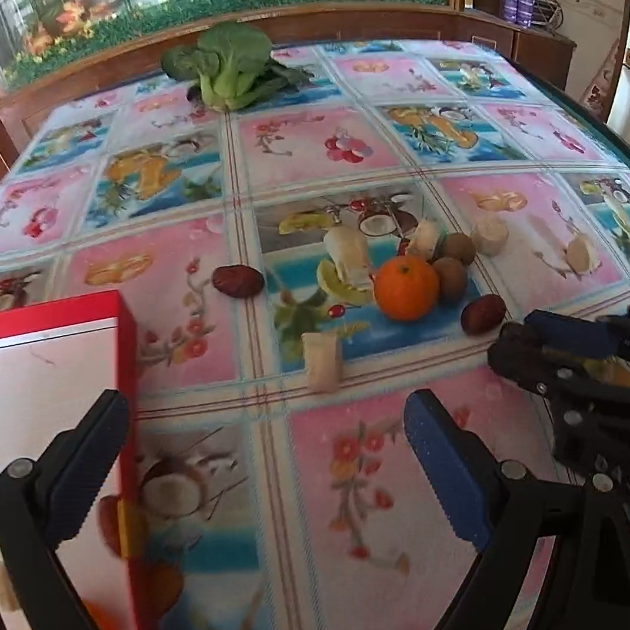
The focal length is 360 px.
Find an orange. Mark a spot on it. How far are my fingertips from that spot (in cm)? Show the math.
Where the fingertips would meet: pixel (264, 390), depth ≈ 13.1 cm
Orange: pixel (405, 283), depth ≈ 16.2 cm
Forward = object depth - fingertip depth = 16.2 - 13.1 = 3.1 cm
Right of the fingertips ≈ 6.6 cm
Down from the fingertips ≈ -4.0 cm
Distance = √(forward² + right² + down²) = √(3.1² + 6.6² + (-4.0)²) = 8.3 cm
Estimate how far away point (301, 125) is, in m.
0.320
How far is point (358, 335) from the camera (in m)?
0.181
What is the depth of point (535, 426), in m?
0.133
